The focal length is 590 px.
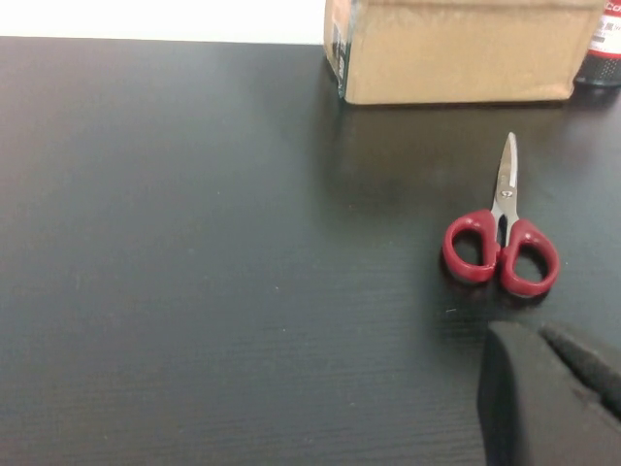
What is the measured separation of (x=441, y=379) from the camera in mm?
277

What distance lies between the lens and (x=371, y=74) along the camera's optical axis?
0.46 m

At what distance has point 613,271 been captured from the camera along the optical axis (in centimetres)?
34.6

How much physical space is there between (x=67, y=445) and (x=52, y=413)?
1.7 centimetres

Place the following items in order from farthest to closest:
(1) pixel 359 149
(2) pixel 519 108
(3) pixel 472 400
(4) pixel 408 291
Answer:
(2) pixel 519 108
(1) pixel 359 149
(4) pixel 408 291
(3) pixel 472 400

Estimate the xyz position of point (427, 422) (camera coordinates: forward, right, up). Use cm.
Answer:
(25.9, 5.3, -7.7)

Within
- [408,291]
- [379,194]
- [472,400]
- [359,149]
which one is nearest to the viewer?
[472,400]

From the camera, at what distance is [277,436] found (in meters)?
0.25

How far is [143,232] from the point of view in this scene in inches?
13.24

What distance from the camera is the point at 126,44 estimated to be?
0.53 m

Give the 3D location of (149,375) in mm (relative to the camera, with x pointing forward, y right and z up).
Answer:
(265, -70, -58)

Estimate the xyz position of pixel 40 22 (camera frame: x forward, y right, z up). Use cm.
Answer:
(52.3, -23.5, 19.7)

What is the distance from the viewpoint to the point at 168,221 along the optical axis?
345 millimetres

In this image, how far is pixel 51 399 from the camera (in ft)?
0.83

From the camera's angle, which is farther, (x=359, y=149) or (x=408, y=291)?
(x=359, y=149)

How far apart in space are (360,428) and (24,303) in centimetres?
17.2

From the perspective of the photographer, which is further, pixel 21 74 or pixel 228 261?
pixel 21 74

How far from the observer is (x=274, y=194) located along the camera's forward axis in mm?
374

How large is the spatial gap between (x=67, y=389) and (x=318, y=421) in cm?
10.9

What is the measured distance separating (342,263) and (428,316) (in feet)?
0.18

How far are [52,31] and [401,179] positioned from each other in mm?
348

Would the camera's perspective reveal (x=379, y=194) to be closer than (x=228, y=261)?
No

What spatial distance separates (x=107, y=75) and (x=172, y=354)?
0.967 ft
